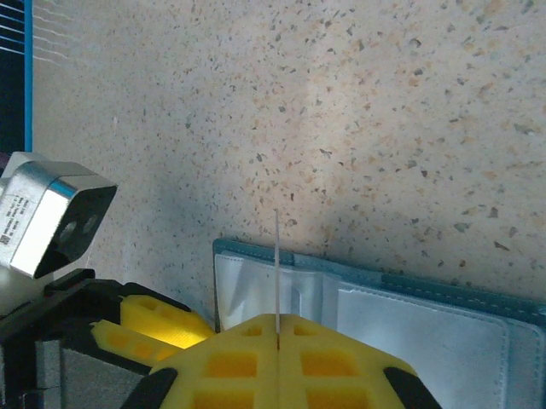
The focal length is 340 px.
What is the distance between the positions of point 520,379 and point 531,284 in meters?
0.03

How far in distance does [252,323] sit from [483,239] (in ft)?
0.24

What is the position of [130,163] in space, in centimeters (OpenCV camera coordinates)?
(-11.8, -3.7, 27.4)

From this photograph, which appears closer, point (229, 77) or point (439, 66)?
point (439, 66)

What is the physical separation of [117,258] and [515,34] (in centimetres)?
30.4

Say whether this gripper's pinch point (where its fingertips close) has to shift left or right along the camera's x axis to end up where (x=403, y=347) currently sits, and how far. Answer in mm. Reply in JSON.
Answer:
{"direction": "right", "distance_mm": 41}

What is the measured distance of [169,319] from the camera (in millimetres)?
172

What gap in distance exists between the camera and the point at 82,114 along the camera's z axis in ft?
1.18

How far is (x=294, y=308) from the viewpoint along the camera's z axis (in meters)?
0.14

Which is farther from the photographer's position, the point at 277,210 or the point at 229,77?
the point at 229,77

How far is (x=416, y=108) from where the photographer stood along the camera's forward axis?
0.12 meters

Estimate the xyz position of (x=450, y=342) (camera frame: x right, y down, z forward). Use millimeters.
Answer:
(53, 41, 100)

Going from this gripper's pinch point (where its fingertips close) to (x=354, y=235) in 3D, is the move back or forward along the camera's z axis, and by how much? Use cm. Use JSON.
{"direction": "forward", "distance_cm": 3.9}

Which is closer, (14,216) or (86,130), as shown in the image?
(14,216)

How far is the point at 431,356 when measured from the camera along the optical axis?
103mm

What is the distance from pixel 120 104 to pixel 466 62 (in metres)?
0.27

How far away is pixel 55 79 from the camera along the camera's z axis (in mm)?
438

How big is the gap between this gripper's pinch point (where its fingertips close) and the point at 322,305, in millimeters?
42

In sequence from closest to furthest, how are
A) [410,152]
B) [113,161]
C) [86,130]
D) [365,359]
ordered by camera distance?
[365,359]
[410,152]
[113,161]
[86,130]

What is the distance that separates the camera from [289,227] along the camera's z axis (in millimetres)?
156

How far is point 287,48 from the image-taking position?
0.16 meters

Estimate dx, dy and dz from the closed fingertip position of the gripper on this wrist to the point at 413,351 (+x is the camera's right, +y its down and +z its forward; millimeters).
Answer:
(43, 11, 13)

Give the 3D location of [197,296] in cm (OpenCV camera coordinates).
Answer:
(-4.8, 5.5, 20.8)

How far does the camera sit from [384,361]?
0.07 meters

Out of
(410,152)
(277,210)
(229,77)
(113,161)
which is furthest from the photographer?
(113,161)

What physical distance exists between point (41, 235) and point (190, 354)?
90 mm

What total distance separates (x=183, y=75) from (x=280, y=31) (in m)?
0.09
